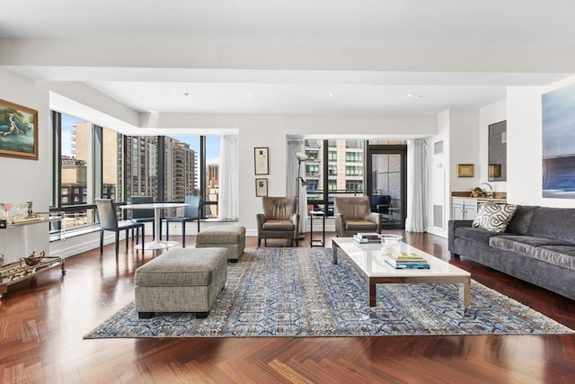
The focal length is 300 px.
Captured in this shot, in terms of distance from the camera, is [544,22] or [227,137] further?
[227,137]

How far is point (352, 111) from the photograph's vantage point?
20.8 ft

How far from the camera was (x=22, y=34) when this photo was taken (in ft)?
10.4

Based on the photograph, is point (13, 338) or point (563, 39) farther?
point (563, 39)

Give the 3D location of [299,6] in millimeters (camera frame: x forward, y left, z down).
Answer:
(2686, -108, -1655)

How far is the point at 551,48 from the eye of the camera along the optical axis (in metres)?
3.49

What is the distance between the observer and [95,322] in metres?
2.32

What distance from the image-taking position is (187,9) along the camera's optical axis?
2744 mm

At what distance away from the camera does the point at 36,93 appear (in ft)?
12.2

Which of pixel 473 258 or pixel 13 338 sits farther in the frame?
pixel 473 258

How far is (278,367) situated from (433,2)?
311 cm

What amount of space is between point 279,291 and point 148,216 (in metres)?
4.00

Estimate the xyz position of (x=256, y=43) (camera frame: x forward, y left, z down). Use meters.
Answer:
(3.40, 0.35, -1.68)

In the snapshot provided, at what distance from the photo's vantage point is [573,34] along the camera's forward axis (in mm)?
3184

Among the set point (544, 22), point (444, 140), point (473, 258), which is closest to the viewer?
point (544, 22)

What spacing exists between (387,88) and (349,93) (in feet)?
2.06

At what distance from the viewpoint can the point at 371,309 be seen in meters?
2.46

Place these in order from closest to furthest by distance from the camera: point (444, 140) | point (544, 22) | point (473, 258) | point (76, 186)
point (544, 22), point (473, 258), point (76, 186), point (444, 140)

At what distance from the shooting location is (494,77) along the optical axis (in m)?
3.59

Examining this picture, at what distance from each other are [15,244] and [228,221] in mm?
3931

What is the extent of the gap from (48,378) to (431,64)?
4272mm

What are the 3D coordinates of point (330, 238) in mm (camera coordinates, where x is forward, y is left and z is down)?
(6066, -862, 943)

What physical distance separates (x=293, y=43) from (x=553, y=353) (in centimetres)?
348
